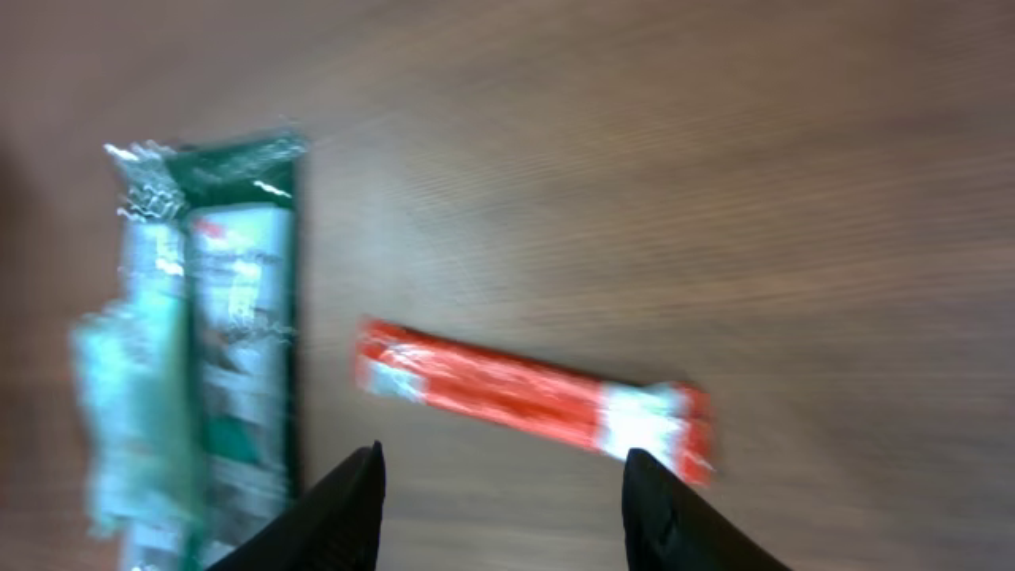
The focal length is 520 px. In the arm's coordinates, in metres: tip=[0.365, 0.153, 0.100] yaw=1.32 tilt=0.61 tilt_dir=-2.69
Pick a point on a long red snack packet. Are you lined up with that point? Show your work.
Long red snack packet: at (608, 417)
Where the gripper would land if lowered straight down: (619, 385)
Offset right in the image ≈ -0.003 m
Offset up in the image ≈ -0.011 m
Image right, in the arm's axes = (cos(yaw), sin(yaw)) = (cos(1.32), sin(1.32)) = (0.248, 0.969)
Image up, in the arm's axes = (-sin(yaw), cos(yaw)) = (-0.969, 0.248)
Move = offset right · image right + offset up · image up = -0.003 · (0.248, 0.969) + (-0.011) · (-0.969, 0.248) = (0.010, -0.006) m
Target = tip + move = (0.365, 0.153) + (0.010, -0.006) = (0.375, 0.147) m
Distance to move = √(0.010² + (-0.006)²) = 0.012 m
Lined up (within 0.02 m)? 0.012 < 0.02, so yes
